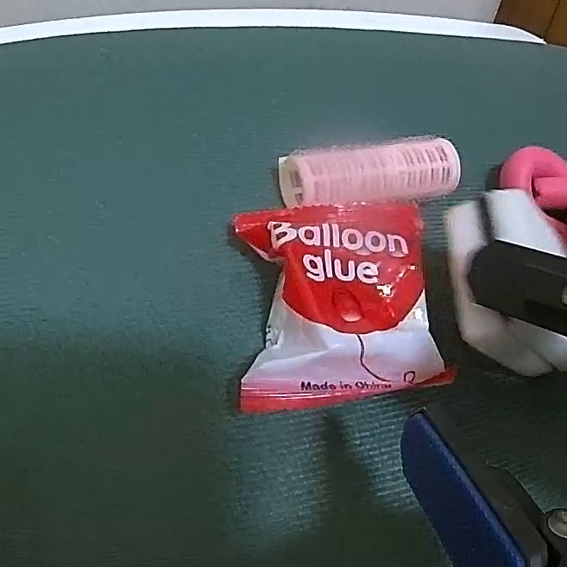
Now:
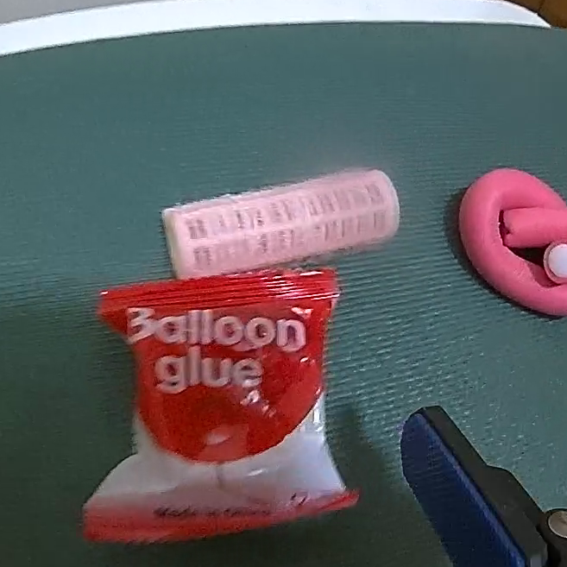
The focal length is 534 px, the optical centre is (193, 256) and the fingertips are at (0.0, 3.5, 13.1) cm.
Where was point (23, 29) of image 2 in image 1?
[85, 22]
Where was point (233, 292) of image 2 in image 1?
[349, 213]
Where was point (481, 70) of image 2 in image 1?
[507, 76]
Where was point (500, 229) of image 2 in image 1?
[533, 192]
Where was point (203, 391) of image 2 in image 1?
[337, 282]
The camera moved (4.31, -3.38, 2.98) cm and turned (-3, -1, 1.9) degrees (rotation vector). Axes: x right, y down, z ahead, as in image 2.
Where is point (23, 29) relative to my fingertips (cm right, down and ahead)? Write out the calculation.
Match in image 1: (85, 22)
Lens distortion: too large to triangulate
Depth ≈ 30.2 cm
Right of the camera ≈ -10.7 cm
Down from the camera ≈ -14.3 cm
From the fingertips = (right, down, depth) − fingertips = (-10.7, -14.3, 30.2) − (0.0, 3.5, 13.1) = (-10.7, -17.8, 17.1) cm
Is that point where the fingertips would close? no
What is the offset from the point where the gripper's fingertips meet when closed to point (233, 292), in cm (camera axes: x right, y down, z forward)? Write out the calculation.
Match in image 1: (349, 213)
Lens distortion: small
Without the rotation = (349, 213) rotated by (3, 1, -1.9) degrees = (358, 179)
Parallax in x = 358 − 233 = 125 px
Pixels from centre = 358 − 193 = 165 px
Depth = (focal length × move right − pixels from centre × move ahead) ÷ parallax = (534 × 4.31 − 165 × 2.98) ÷ 125 = (2301.54 − 491.7) ÷ 125 = 1809.84 ÷ 125 = 14.5 cm
Right of the camera = (x − centre x) × depth ÷ focal length = (233 − 193) × 14.5 ÷ 534 = 1.1 cm
Down from the camera = (y − centre y) × depth ÷ focal length = (292 − 256) × 14.5 ÷ 534 = 1.0 cm
From the fingertips = (right, down, depth) − fingertips = (1.1, 1.0, 14.5) − (0.0, 3.5, 13.1) = (1.1, -2.5, 1.4) cm
Is that point where the fingertips would close? no
